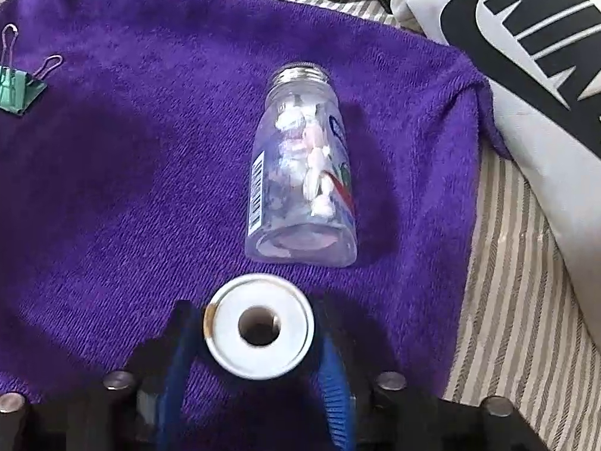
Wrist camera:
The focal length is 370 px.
(1) Along the camera's axes, how far is it from the white tape roll located at (258, 319) to the striped bedcover located at (536, 338) in each of left/right, up/down and forward/back?
Solution: Right by 4.9 in, then down by 1.0 in, then forward by 0.7 in
(2) Fingers open to 2 in. Is the white tape roll narrow enough for them? (Y/N)
Solution: Y
